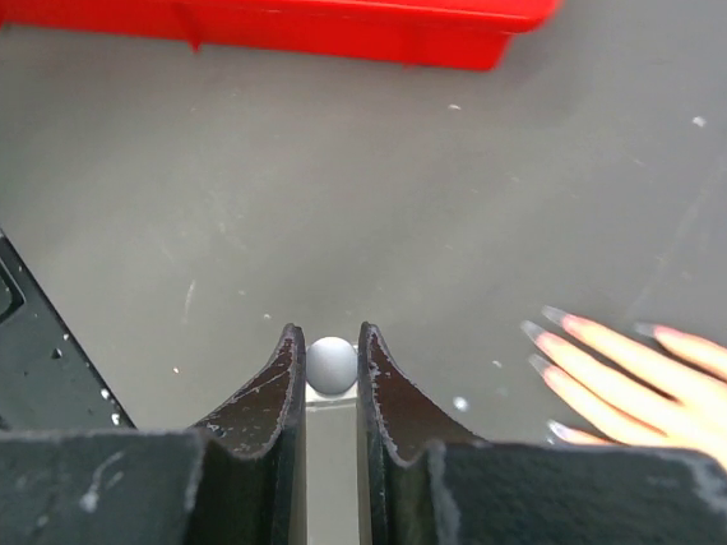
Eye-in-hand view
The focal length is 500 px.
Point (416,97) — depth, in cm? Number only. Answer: 33.5
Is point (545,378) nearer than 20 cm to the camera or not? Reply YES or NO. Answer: NO
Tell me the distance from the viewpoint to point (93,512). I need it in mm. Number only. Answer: 31
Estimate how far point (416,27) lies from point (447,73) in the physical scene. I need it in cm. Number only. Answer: 6.1
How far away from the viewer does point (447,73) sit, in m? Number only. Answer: 0.339
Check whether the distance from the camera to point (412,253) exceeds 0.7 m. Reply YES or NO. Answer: NO
